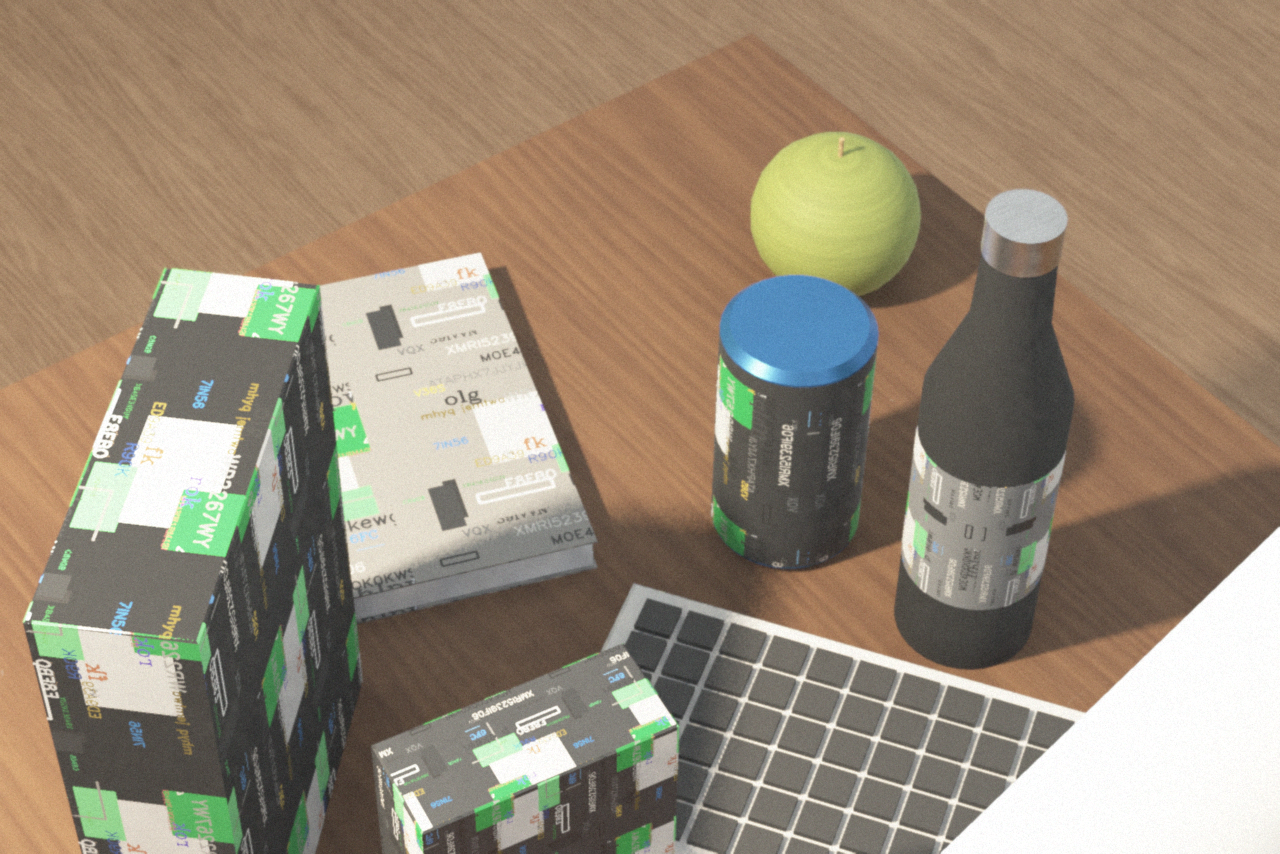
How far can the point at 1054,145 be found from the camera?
2.60 meters

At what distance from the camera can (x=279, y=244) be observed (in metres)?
2.49

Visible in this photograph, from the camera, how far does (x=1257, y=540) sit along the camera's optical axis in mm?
1151

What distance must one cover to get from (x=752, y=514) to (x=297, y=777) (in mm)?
242

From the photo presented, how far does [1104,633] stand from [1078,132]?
1575 mm

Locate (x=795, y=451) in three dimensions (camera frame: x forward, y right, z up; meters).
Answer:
(1.077, 0.065, -0.010)

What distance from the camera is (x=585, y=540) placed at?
1122 millimetres

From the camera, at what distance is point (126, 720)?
84.5 centimetres

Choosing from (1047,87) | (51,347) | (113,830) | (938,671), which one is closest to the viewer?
(113,830)

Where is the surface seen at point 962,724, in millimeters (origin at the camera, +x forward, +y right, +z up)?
(1060, 133, -122)

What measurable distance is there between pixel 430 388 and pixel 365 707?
0.564 ft

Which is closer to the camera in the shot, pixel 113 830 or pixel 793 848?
pixel 113 830

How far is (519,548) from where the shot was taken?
3.670ft

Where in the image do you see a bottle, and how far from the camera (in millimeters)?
[989, 451], 1001 millimeters

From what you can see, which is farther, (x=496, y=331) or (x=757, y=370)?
(x=496, y=331)

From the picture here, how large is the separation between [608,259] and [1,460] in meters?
0.31

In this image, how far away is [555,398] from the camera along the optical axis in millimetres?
1207

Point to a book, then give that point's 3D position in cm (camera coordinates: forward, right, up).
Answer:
(443, 444), at (116.1, -8.8, -0.8)

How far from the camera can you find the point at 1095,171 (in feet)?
8.46
